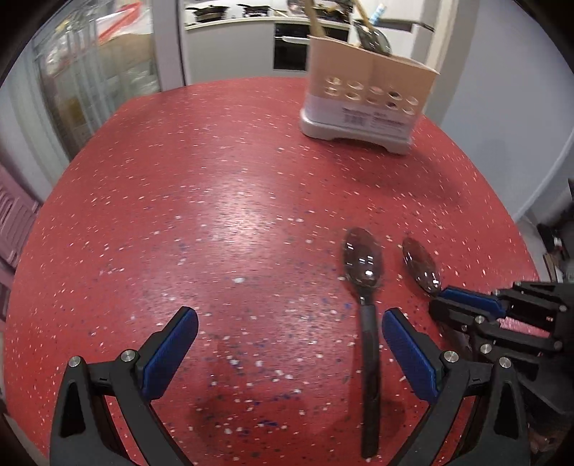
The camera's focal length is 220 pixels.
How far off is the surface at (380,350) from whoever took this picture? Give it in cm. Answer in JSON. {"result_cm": 12.1}
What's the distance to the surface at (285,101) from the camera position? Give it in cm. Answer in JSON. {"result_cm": 31.6}
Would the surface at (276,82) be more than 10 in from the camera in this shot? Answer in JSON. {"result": true}
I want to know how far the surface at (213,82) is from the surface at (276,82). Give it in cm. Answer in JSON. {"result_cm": 15.4}
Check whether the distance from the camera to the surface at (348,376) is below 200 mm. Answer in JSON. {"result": true}
